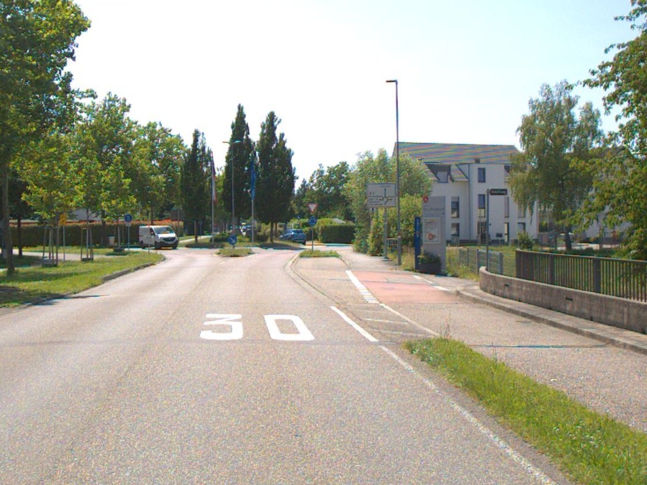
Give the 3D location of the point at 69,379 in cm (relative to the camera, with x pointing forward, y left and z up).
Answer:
(955, 253, -130)

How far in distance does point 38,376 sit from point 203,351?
2.56 meters

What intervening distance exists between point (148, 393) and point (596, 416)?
12.8 ft

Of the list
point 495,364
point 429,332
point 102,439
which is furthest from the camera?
point 429,332

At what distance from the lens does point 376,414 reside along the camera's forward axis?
26.5ft

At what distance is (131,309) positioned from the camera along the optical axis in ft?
60.4

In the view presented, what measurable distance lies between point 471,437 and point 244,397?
2295 millimetres

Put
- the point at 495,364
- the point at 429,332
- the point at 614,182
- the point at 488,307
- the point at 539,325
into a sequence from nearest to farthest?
the point at 495,364 → the point at 429,332 → the point at 539,325 → the point at 488,307 → the point at 614,182

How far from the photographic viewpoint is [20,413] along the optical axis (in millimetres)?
7946

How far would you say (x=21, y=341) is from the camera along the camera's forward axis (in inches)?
512

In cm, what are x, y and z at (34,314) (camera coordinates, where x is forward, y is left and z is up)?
(1775, 536, -128)

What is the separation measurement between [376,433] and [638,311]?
789cm

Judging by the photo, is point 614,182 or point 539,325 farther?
point 614,182

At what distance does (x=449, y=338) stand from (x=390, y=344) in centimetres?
83

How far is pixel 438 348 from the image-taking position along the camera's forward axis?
11.9m

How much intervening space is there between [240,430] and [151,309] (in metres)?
11.1

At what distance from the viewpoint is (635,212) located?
20.6m

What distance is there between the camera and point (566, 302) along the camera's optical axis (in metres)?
17.2

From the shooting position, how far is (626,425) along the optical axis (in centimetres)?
771

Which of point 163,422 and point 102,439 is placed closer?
point 102,439

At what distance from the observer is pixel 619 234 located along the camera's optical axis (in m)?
21.6

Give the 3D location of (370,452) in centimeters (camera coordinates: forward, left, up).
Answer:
(670, -32, -137)

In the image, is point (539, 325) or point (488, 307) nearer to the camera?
point (539, 325)
